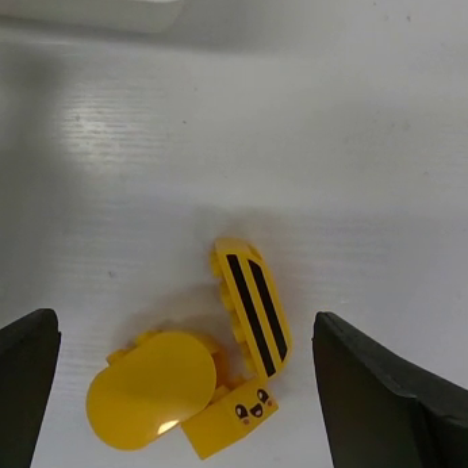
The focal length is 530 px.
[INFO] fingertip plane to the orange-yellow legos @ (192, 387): 23 millimetres
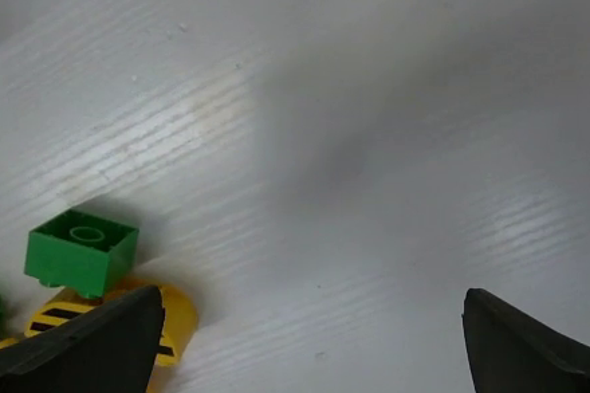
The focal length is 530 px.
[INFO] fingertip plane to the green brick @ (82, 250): 41 millimetres
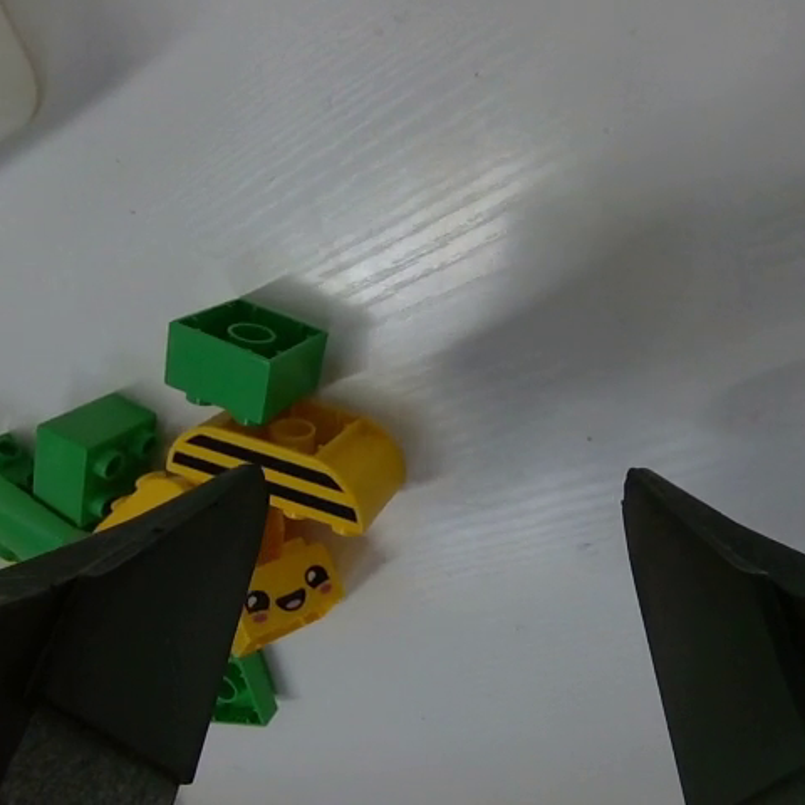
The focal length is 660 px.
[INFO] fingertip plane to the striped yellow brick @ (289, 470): 18 millimetres
